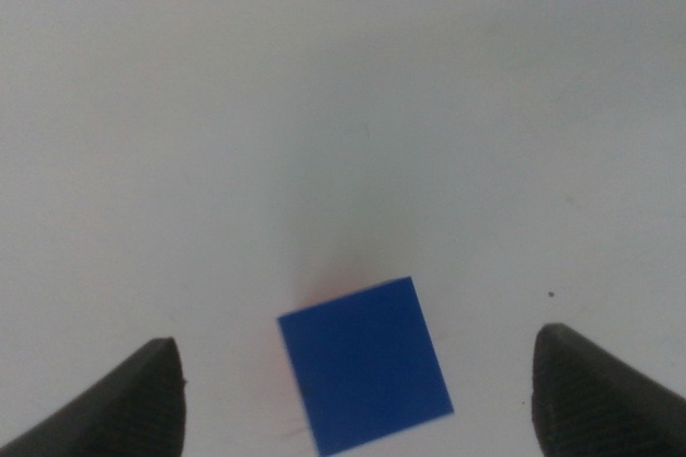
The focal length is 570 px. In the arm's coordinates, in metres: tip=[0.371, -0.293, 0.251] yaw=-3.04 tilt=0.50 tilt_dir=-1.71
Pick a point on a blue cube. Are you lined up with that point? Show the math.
Blue cube: pixel (366, 363)
Going straight down, the gripper lands at: (310, 330)
Gap right in the picture ≈ 0.018 m
Gap up in the picture ≈ -0.010 m
Picture right, in the arm's axes = (cos(yaw), sin(yaw)) = (cos(-3.04), sin(-3.04)) = (-0.995, -0.101)
Picture up, in the arm's axes = (-sin(yaw), cos(yaw)) = (0.101, -0.995)
Move = gap right × picture right + gap up × picture up = 0.018 × (-0.995, -0.101) + (-0.010) × (0.101, -0.995) = (-0.019, 0.008) m
Goal = tip + move = (0.371, -0.293) + (-0.019, 0.008) = (0.352, -0.285) m
Distance to move = √((-0.019)² + 0.008²) = 0.021 m
Lined up (within 0.02 m)? 0.021 ≥ 0.02, so no
